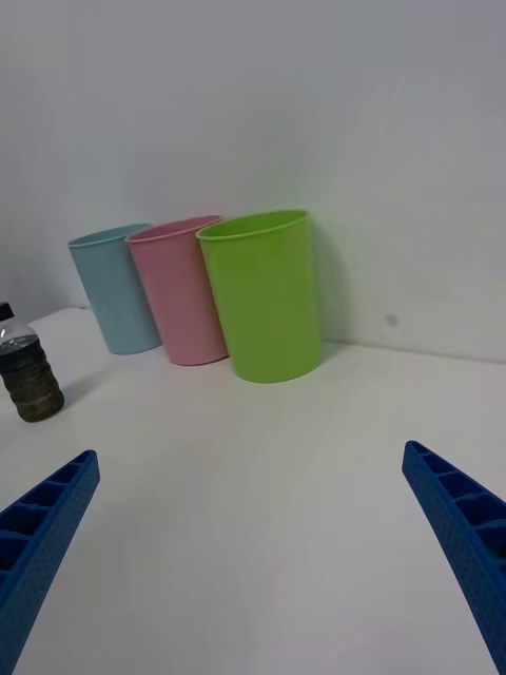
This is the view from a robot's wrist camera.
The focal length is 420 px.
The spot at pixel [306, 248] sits 52.7cm from the camera.
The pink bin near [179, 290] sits 62.3cm from the camera.
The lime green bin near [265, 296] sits 53.1cm from the camera.
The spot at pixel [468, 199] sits 46.1cm from the camera.
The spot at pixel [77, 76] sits 73.3cm from the camera.
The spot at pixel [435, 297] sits 53.1cm from the camera.
